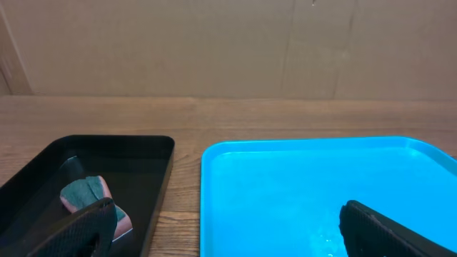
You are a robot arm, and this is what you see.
Input: lateral offset of the black tray at (131, 159) from the end effector's fingertips.
Output: Left: 6.3 inches.
Input: Along the approach axis, how far is the black tray at (131, 159) ahead of the jaws?
Output: Approximately 9.6 inches.
